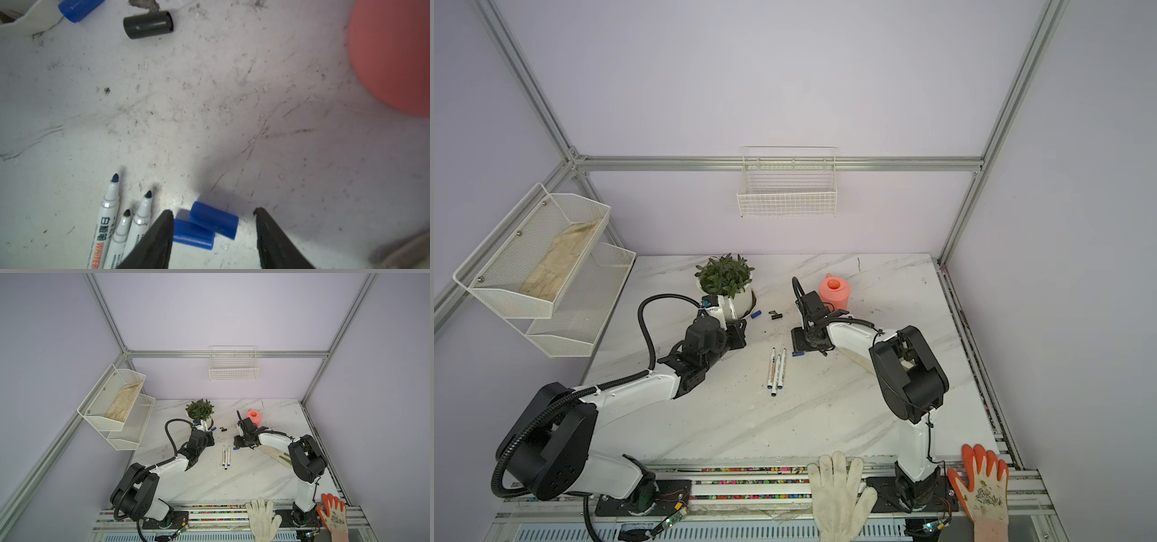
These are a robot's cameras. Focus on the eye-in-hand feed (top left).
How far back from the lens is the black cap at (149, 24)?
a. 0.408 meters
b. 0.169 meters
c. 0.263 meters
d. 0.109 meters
d
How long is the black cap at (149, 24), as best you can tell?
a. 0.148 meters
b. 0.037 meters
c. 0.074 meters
b
